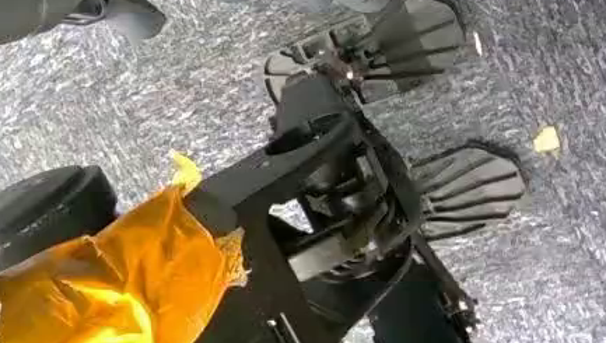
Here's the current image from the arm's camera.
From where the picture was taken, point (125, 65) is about 37.5 in away.
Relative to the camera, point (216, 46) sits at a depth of 34.0 in.
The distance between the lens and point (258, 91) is 34.4 in.
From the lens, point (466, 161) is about 30.4 in away.
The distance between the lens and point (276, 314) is 11.1 in.
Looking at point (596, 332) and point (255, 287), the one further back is point (596, 332).
